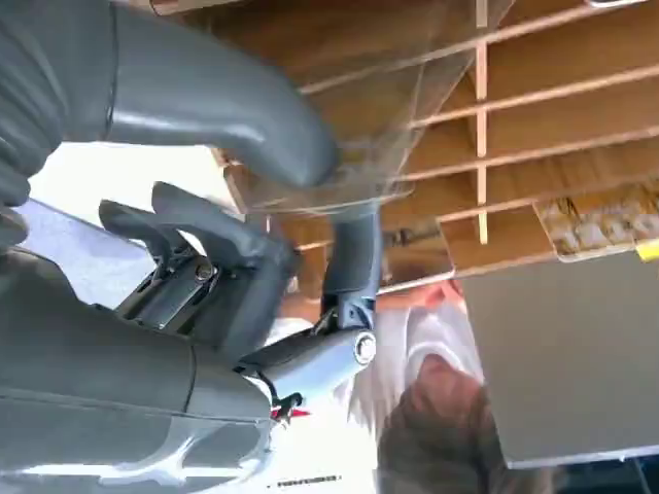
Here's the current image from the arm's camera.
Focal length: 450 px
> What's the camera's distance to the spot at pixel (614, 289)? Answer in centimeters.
33.7 centimeters
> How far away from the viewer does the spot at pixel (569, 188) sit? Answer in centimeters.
20.2 centimeters
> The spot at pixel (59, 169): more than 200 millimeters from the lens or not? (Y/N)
Y
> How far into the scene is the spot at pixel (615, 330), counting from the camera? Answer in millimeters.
321 millimeters
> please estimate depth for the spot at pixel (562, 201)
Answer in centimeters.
20.4 centimeters
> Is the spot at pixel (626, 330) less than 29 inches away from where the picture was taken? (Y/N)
Y
